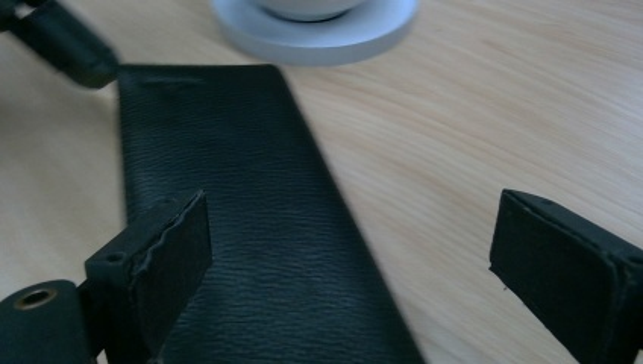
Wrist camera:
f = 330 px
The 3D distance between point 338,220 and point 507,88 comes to 0.16 m.
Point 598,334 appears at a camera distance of 0.06 m.
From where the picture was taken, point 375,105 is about 0.21 m away.
